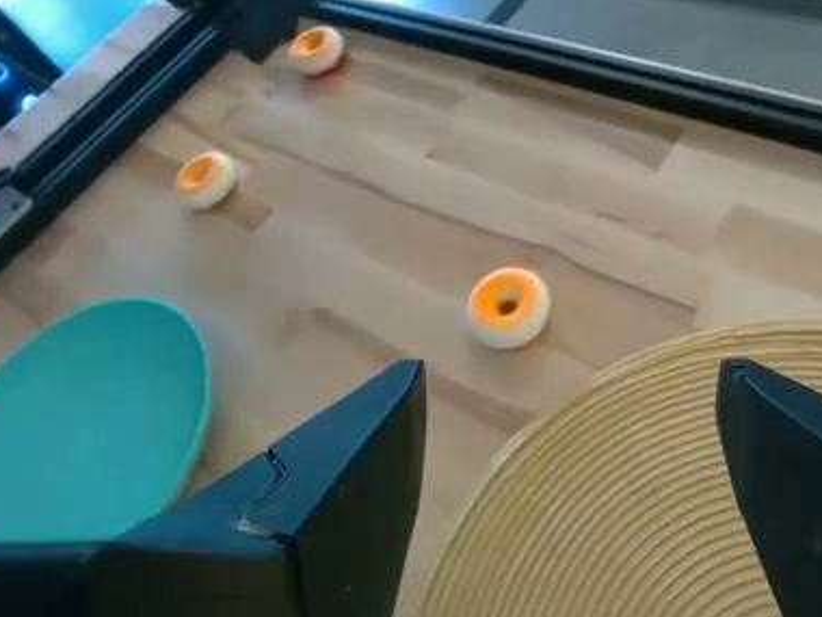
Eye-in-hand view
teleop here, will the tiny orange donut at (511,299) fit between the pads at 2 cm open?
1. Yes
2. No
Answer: 2
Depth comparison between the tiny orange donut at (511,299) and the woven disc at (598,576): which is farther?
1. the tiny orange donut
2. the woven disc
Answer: 1
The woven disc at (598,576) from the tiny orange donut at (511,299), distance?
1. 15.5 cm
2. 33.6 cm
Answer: 1
